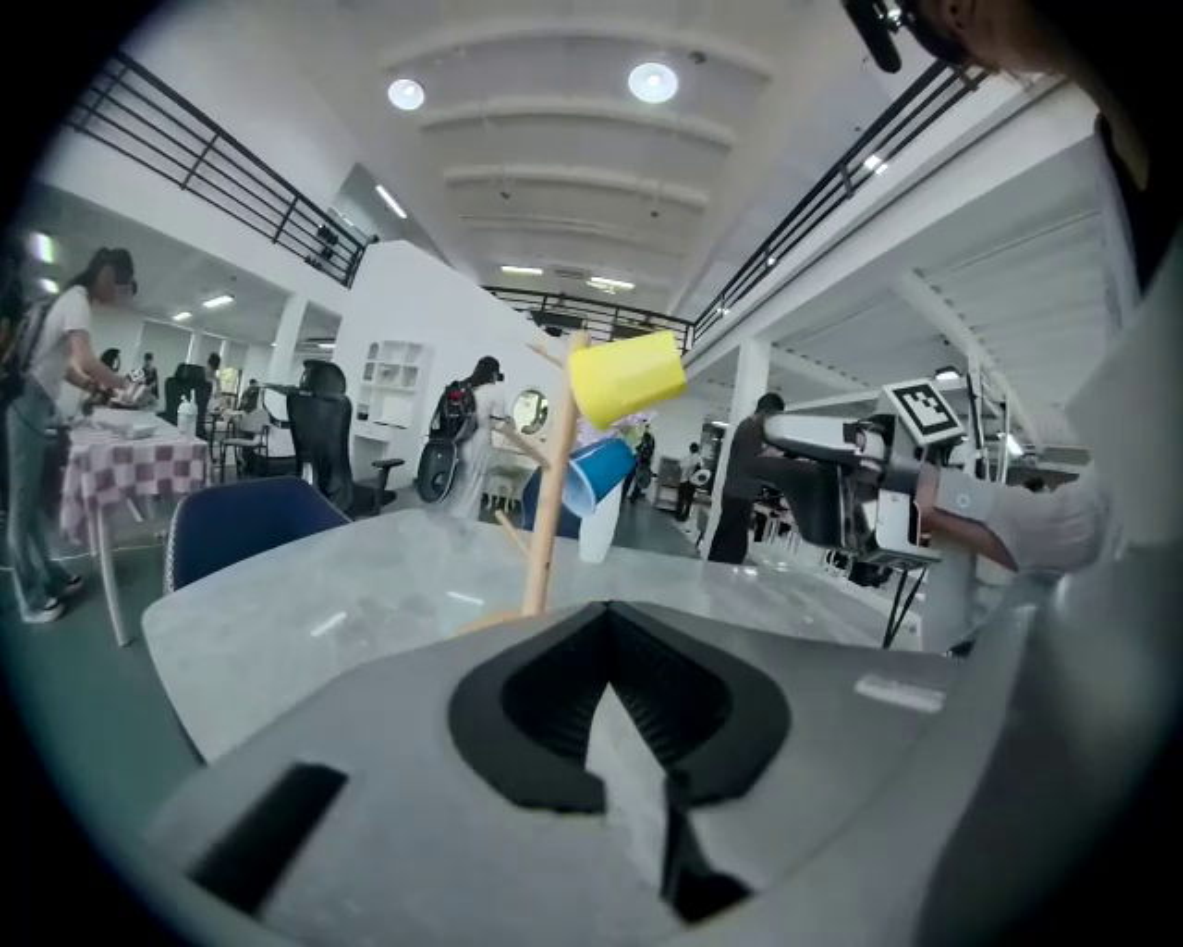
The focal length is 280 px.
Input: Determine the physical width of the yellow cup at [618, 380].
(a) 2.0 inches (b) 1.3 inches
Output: (a) 2.0 inches
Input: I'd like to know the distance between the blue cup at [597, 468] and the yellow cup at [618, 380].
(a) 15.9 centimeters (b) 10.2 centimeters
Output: (b) 10.2 centimeters
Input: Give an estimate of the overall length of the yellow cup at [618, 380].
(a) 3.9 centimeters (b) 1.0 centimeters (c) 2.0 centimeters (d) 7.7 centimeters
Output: (d) 7.7 centimeters
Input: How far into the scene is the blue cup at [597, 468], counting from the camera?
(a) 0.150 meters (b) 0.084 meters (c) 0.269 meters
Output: (c) 0.269 meters
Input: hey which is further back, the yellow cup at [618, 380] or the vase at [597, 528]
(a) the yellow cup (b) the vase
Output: (b) the vase
